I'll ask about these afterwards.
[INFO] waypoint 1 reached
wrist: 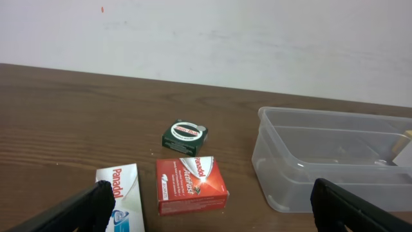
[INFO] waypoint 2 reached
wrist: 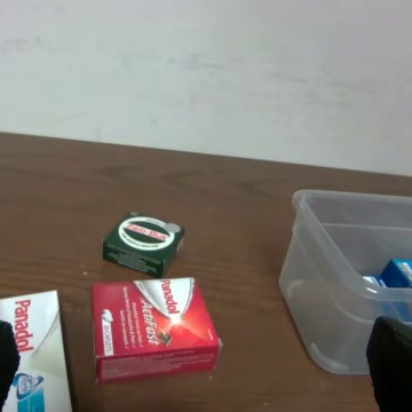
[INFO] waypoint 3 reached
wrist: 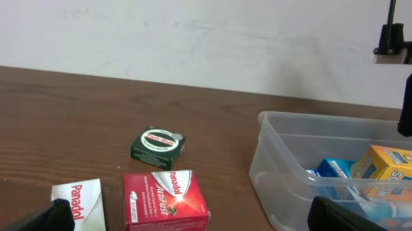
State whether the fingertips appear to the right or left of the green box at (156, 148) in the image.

right

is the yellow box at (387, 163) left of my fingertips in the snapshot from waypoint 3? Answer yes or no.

no

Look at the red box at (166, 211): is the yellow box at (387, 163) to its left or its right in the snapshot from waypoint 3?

right

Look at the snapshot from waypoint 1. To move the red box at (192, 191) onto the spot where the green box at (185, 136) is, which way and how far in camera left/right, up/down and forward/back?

0.8 in to the left; 2.3 in up; 3.9 in forward

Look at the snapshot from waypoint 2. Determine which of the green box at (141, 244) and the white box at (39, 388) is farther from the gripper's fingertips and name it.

the green box

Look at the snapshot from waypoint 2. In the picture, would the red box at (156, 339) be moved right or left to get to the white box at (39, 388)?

left

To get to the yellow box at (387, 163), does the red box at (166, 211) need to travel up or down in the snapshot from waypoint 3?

up

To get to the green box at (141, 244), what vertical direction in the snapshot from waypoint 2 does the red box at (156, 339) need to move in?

up

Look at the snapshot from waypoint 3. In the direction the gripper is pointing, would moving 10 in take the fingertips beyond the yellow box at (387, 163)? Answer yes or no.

yes

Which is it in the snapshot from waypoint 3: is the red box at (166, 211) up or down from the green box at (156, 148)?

down

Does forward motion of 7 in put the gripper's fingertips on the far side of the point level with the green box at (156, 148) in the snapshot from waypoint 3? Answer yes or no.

no

